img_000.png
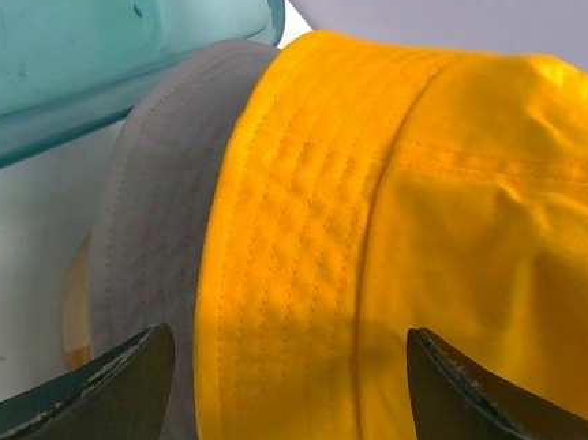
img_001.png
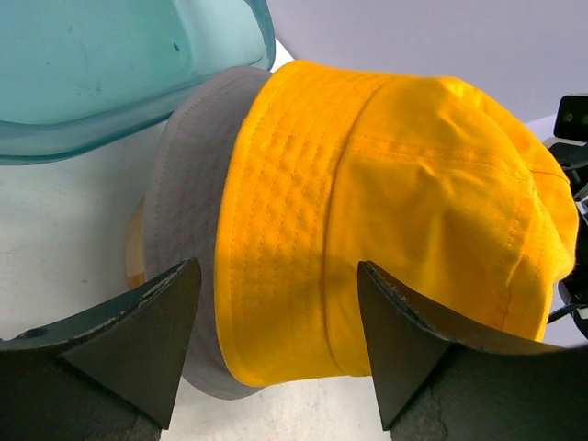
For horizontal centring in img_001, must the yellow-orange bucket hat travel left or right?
left
